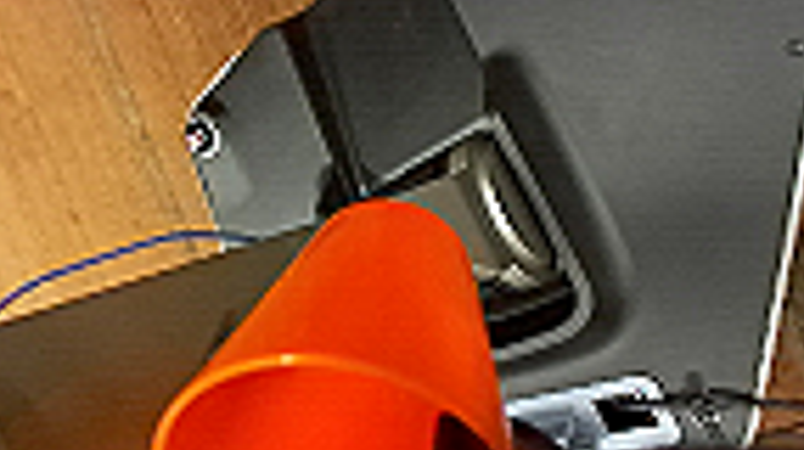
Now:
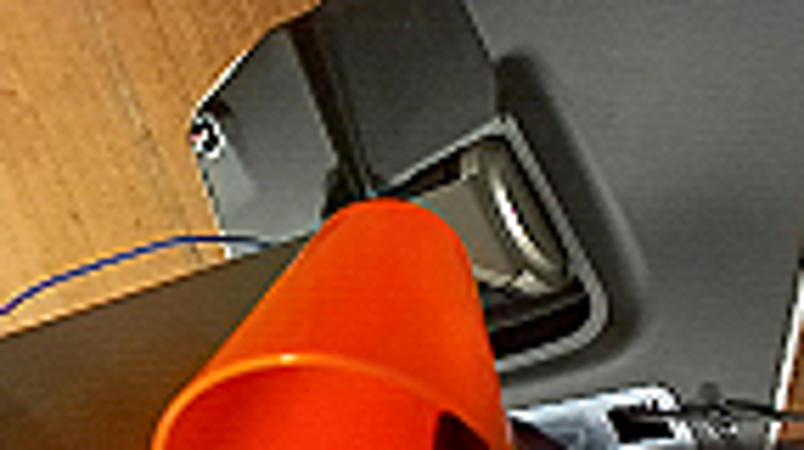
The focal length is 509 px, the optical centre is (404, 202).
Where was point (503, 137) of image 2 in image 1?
[491, 136]
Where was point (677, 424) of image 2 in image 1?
[660, 412]
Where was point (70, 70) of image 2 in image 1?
[67, 71]
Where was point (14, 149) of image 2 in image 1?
[12, 149]
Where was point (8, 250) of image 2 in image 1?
[7, 250]
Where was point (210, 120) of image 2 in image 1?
[205, 120]
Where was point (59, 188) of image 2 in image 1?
[58, 189]
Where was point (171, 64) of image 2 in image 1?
[166, 64]
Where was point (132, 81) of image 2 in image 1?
[128, 82]
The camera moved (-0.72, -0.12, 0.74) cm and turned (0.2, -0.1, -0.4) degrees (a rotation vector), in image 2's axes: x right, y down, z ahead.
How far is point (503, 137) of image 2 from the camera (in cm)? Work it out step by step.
Match in image 1: (491, 136)
Lens distortion: small
Corrected for the turn = (491, 136) rotated by (-0.2, 0.1, 0.4) degrees = (492, 138)
Disparity in x = 492 - 503 = -11 px
Pixels from centre = 492 - 404 = 88 px
Depth = (focal length · move right - pixels from centre · move ahead) / disparity = (509 · (-0.72) - 88 · 0.74) / (-11) = (-366.48 - 65.12) / (-11) = -431.6 / (-11) = 39.2 cm
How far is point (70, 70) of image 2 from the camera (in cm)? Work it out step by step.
Match in image 1: (67, 71)
Lens distortion: small
Corrected for the turn = (67, 71) rotated by (-0.2, 0.1, 0.4) degrees = (69, 71)
Disparity in x = 69 - 70 = -1 px, too small to triangulate
Depth ≈ 125.7 cm
